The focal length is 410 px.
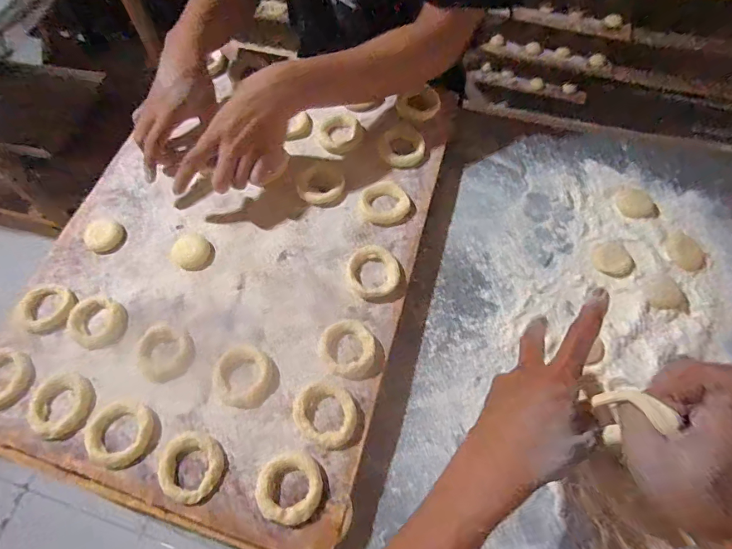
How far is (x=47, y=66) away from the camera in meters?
1.31

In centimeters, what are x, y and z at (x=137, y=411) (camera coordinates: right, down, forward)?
(-22.9, 13.6, 39.5)

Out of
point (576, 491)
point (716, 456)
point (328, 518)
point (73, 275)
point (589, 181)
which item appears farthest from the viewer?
point (589, 181)

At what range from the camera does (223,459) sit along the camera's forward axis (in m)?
0.38

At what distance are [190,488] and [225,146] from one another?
1.144ft

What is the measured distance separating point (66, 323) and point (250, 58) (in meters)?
0.45

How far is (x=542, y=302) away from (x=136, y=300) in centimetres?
46.6

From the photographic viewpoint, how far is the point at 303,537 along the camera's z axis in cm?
35.4

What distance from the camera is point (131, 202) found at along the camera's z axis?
1.660 feet

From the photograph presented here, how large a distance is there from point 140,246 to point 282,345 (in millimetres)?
219

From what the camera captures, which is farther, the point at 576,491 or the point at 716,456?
the point at 576,491

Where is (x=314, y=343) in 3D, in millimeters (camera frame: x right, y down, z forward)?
(-56, 73, 431)

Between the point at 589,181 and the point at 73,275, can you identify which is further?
the point at 589,181

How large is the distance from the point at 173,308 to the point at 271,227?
14.6cm

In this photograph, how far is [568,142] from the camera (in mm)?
604

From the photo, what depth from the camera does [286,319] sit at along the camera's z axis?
443mm

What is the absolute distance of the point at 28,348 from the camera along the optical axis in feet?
1.36

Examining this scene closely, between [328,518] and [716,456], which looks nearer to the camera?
[716,456]

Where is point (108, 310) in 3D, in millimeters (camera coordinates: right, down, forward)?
(-286, 40, 436)

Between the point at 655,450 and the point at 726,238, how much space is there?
40.2 centimetres

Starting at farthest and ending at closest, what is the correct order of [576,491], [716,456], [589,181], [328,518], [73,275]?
[589,181] → [73,275] → [576,491] → [328,518] → [716,456]

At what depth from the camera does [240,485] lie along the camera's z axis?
1.218 ft

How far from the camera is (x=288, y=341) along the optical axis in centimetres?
43.1
